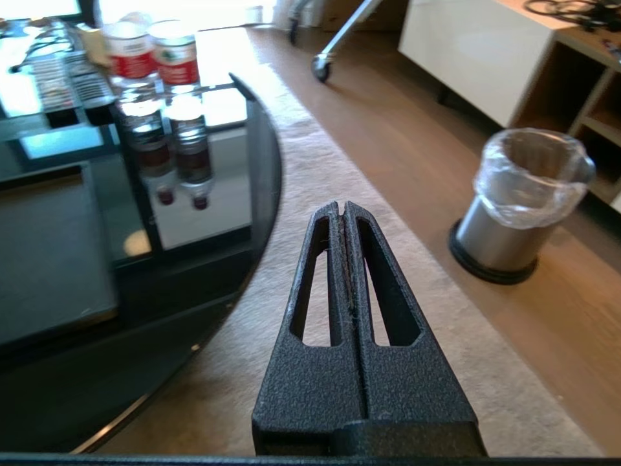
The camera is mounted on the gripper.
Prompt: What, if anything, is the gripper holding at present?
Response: The gripper is not holding anything, and its fingers are closed together.

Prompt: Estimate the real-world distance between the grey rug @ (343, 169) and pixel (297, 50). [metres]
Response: 0.83 m

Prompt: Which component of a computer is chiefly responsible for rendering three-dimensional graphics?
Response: The graphics processing unit (GPU).

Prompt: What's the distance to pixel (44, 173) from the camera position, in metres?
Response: 0.44 m

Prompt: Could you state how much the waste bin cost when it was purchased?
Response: The photo cannot show its price.

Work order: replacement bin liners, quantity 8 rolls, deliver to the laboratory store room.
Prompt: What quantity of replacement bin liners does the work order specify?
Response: 8 rolls

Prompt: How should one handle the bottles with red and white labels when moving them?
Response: Grip them gently and keep them upright.

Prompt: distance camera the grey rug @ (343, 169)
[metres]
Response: 1.29 m

